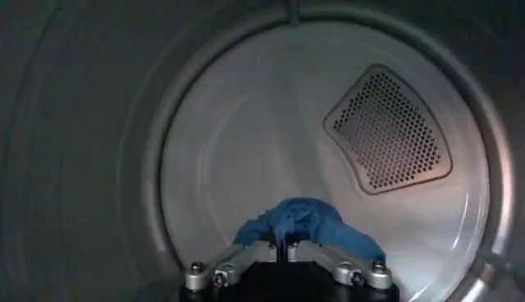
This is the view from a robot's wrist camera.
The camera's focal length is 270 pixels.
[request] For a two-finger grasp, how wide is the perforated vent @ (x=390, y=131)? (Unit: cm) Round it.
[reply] The perforated vent @ (x=390, y=131): about 17 centimeters.
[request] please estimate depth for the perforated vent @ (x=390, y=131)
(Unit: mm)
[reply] The depth is 495 millimeters.
